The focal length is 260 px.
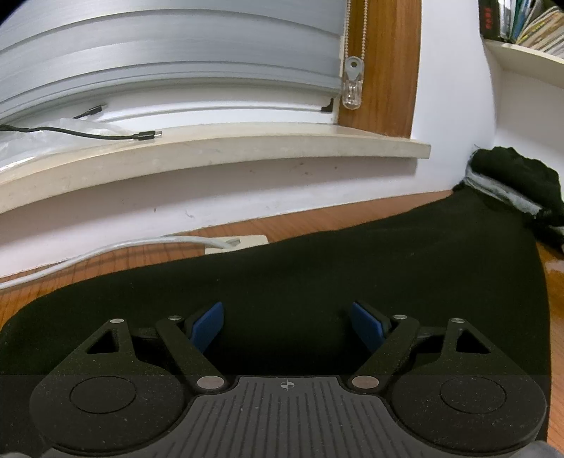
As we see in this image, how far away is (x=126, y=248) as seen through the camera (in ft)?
0.82

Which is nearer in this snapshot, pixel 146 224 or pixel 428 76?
pixel 146 224

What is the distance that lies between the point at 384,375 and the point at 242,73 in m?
0.36

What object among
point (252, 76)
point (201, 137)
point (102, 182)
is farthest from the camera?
point (252, 76)

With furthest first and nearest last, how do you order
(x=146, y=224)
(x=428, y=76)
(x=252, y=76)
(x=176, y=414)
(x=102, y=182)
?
(x=428, y=76) → (x=252, y=76) → (x=146, y=224) → (x=102, y=182) → (x=176, y=414)

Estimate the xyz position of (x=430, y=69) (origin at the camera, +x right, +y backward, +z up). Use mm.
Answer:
(270, -367, 323)

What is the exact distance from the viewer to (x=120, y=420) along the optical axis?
39mm

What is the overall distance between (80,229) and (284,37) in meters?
0.37

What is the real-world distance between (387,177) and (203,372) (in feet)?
1.47

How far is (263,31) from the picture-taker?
0.28m

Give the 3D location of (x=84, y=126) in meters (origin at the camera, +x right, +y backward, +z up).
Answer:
(-0.225, -0.205, 0.126)

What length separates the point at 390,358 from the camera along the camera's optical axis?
70 millimetres

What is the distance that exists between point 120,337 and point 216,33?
0.35 meters

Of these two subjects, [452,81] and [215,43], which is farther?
[452,81]

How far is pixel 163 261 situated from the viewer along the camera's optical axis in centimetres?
24.3

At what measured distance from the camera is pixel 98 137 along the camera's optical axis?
0.639ft

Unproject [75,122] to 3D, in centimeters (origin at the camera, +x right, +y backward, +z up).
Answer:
(-23.9, -20.2, 13.4)

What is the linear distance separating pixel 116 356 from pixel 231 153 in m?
0.21

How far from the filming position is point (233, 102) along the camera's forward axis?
0.34 metres

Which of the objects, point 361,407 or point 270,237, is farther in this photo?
point 270,237

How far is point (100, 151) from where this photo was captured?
18.1 centimetres

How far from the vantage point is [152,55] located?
0.759ft

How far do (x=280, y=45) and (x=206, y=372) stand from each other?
0.40 meters
